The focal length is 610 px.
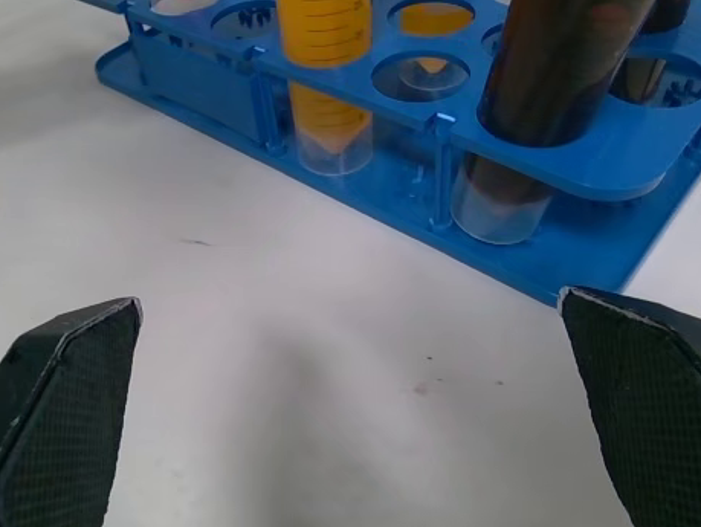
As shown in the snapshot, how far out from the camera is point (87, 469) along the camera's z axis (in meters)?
0.073

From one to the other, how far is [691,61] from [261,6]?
0.138 meters

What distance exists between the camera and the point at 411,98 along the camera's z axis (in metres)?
0.183

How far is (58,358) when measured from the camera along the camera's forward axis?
0.067m

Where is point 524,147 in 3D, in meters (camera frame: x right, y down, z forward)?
(0.044, -0.029, 0.158)

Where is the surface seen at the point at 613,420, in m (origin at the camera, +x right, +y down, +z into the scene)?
(0.037, 0.022, 0.088)

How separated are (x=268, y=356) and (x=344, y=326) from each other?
0.077ft

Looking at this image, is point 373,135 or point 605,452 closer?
point 605,452

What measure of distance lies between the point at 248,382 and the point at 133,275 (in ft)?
0.192

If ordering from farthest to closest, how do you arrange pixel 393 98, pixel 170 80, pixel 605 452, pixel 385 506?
pixel 170 80 → pixel 393 98 → pixel 385 506 → pixel 605 452

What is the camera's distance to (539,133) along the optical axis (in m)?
0.154

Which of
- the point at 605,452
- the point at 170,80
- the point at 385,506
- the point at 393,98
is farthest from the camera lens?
the point at 170,80

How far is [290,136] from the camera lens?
0.742 feet

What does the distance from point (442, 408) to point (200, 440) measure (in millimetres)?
61

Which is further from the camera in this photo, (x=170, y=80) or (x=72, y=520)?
(x=170, y=80)

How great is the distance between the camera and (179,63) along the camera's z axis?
0.743 feet

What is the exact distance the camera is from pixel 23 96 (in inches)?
10.53

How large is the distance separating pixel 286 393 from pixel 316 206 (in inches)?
2.96

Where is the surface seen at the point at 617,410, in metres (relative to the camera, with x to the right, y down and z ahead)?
(0.037, 0.020, 0.087)

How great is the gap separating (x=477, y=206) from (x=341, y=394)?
0.225 feet

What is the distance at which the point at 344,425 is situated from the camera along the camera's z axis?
0.151 meters

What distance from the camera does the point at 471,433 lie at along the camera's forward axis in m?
0.147

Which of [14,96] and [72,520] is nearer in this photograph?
[72,520]
